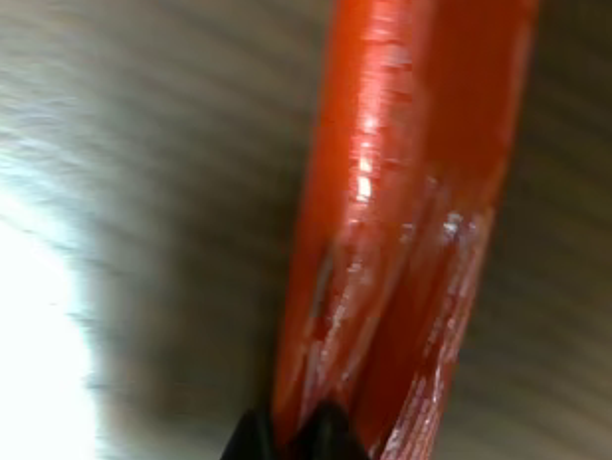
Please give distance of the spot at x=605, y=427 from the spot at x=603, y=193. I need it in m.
0.04 m

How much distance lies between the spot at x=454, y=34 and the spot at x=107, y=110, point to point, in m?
0.04 m

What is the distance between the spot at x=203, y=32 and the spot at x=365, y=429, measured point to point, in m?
0.06 m

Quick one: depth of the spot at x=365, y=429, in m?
0.09 m

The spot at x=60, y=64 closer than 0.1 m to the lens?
yep

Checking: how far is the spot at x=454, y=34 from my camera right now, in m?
0.08 m

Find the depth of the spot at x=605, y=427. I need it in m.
0.11 m

